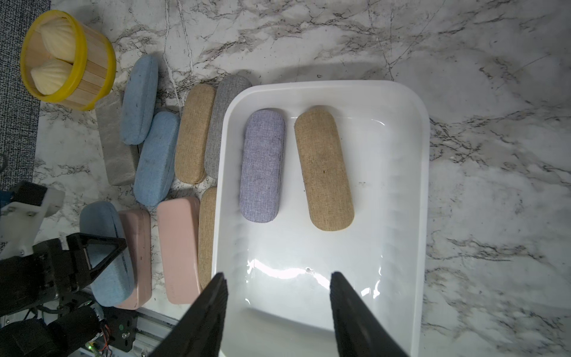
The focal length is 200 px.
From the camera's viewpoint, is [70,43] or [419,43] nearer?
[419,43]

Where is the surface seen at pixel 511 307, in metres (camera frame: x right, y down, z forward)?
(0.294, 0.157, 0.253)

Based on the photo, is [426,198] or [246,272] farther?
[246,272]

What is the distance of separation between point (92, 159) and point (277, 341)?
0.492 metres

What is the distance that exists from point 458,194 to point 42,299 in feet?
1.751

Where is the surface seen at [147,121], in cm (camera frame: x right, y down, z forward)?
(-23.0, -8.6, 34.9)

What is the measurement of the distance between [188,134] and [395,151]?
0.324 meters

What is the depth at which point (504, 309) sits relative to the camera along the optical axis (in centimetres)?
25.5

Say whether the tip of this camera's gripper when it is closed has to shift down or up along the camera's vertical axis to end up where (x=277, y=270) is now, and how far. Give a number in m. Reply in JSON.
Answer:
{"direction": "down", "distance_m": 0.092}

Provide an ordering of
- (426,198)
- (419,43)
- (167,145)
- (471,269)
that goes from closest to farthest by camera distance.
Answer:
(426,198) → (471,269) → (419,43) → (167,145)

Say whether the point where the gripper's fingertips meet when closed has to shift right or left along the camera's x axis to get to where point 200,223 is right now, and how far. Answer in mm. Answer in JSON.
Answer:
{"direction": "left", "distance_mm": 128}

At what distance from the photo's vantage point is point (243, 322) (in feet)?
0.992

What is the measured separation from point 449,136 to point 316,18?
26.2 centimetres

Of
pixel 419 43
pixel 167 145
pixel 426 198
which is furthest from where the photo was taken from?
pixel 167 145

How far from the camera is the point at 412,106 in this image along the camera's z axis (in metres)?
0.225

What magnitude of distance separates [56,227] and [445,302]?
2.430ft

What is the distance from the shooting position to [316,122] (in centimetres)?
27.9

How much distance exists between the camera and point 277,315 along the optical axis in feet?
1.039

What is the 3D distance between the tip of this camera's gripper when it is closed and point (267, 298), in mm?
265

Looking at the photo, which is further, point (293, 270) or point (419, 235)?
point (293, 270)

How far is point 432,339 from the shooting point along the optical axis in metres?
0.273

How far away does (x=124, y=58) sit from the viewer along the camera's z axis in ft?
1.378

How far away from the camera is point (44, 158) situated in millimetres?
461

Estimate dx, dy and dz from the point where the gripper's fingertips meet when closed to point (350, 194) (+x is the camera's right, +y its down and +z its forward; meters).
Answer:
(0.096, -0.026, 0.177)

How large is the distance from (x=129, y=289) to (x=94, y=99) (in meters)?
0.358

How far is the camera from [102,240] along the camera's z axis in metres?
0.296

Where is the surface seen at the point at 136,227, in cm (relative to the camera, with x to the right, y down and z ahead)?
(-25.7, 9.0, 36.1)
